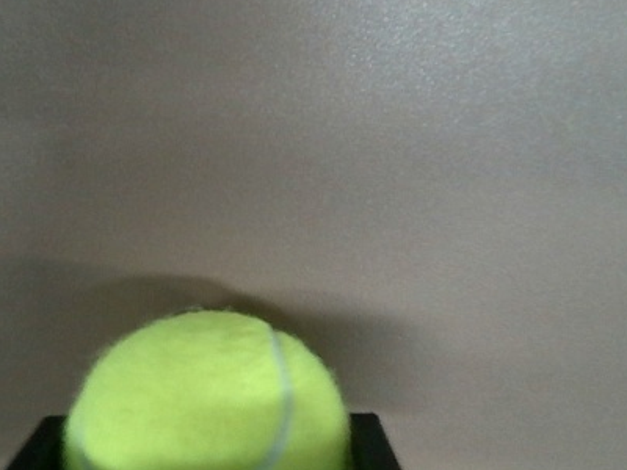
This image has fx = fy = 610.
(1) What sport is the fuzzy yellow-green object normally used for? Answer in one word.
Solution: Tennis
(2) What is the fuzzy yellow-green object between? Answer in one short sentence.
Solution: It is between two black gripper fingers.
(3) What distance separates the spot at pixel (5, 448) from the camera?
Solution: 16.9cm
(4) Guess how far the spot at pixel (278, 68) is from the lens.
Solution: 14.5cm
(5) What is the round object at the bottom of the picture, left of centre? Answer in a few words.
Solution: A yellow-green tennis ball
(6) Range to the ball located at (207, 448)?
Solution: 12.3cm
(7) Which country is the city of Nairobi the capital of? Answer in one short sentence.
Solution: Nairobi is the capital of Kenya.
